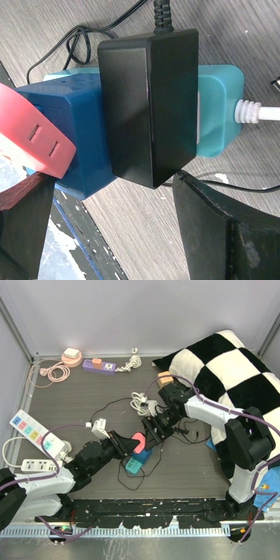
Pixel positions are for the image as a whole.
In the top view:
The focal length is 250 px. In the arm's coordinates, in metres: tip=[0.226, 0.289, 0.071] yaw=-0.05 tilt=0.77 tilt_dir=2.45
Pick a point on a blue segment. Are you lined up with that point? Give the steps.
Blue segment: at (74, 116)
Going straight down, the gripper lands at: (114, 173)
Gap right in the picture ≈ -0.004 m
Gap up in the picture ≈ 0.041 m
Picture right, in the arm's axes = (cos(yaw), sin(yaw)) = (cos(-0.05), sin(-0.05)) = (0.999, -0.050)
Picture up, in the arm's axes = (-sin(yaw), cos(yaw)) = (0.050, 0.999)
Move = gap right × picture right + gap up × picture up = -0.004 × (0.999, -0.050) + 0.041 × (0.050, 0.999) = (-0.002, 0.041) m
Goal = tip + move = (0.226, 0.289) + (-0.002, 0.041) = (0.224, 0.330) m
Distance to move = √((-0.002)² + 0.041²) = 0.041 m
Lined up (within 0.02 m)? 0.041 ≥ 0.02, so no
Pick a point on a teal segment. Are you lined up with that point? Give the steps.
Teal segment: at (220, 111)
Going straight down, the gripper lands at: (114, 173)
Gap right in the picture ≈ 0.046 m
Gap up in the picture ≈ 0.039 m
Picture right, in the arm's axes = (cos(yaw), sin(yaw)) = (cos(-0.05), sin(-0.05)) = (0.999, -0.050)
Picture up, in the arm's axes = (-sin(yaw), cos(yaw)) = (0.050, 0.999)
Move = gap right × picture right + gap up × picture up = 0.046 × (0.999, -0.050) + 0.039 × (0.050, 0.999) = (0.048, 0.037) m
Goal = tip + move = (0.226, 0.289) + (0.048, 0.037) = (0.274, 0.326) m
Distance to move = √(0.048² + 0.037²) = 0.061 m
Lined up (within 0.02 m)? 0.061 ≥ 0.02, so no
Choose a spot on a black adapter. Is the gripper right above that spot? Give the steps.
Black adapter: at (149, 105)
Going straight down, the gripper lands at: (114, 173)
Gap right in the picture ≈ 0.028 m
Gap up in the picture ≈ 0.048 m
Picture right, in the arm's axes = (cos(yaw), sin(yaw)) = (cos(-0.05), sin(-0.05)) = (0.999, -0.050)
Picture up, in the arm's axes = (-sin(yaw), cos(yaw)) = (0.050, 0.999)
Move = gap right × picture right + gap up × picture up = 0.028 × (0.999, -0.050) + 0.048 × (0.050, 0.999) = (0.030, 0.047) m
Goal = tip + move = (0.226, 0.289) + (0.030, 0.047) = (0.256, 0.336) m
Distance to move = √(0.030² + 0.047²) = 0.056 m
Lined up (within 0.02 m)? 0.056 ≥ 0.02, so no
